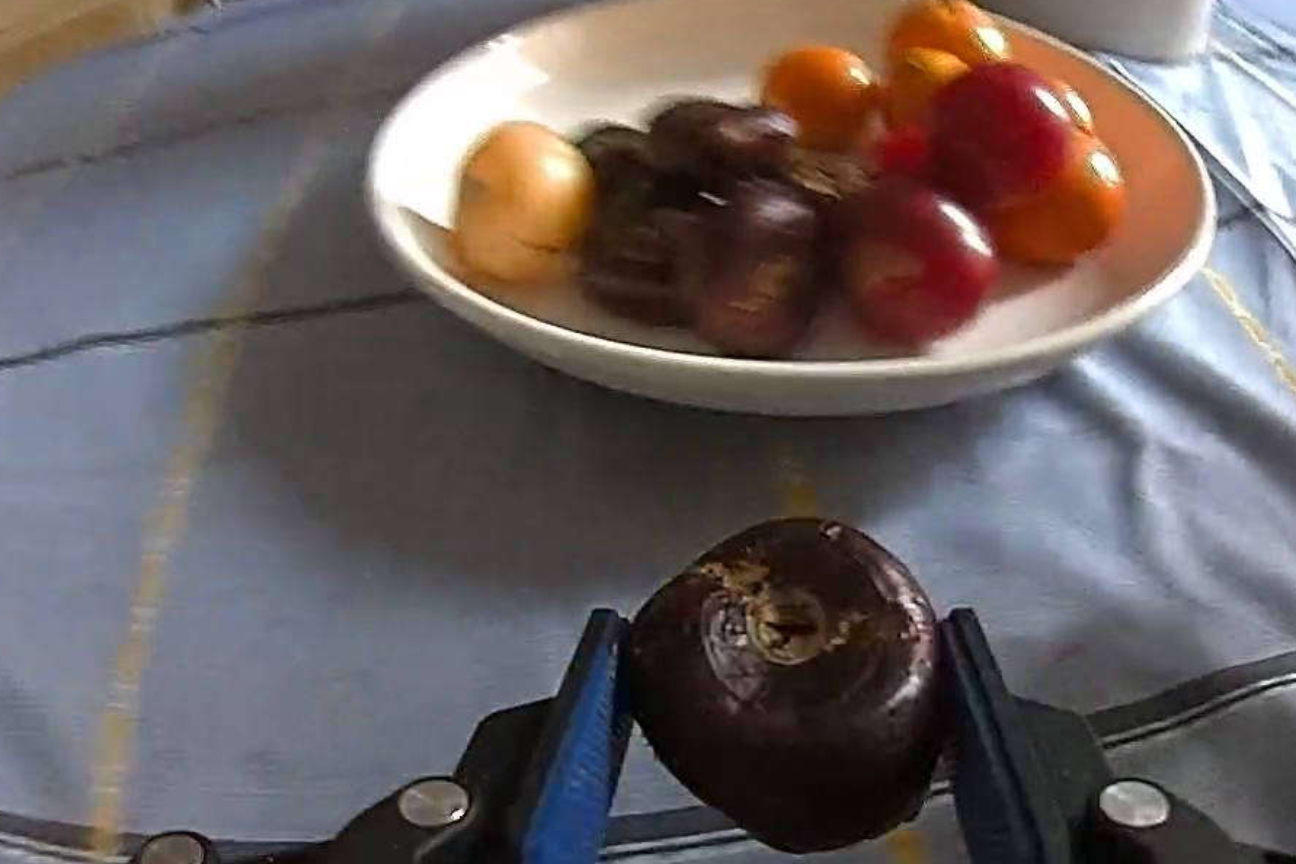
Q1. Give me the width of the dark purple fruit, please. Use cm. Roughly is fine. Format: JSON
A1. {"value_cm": 4}

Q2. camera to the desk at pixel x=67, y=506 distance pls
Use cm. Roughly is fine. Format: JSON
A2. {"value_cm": 19}

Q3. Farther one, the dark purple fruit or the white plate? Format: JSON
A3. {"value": "white plate"}

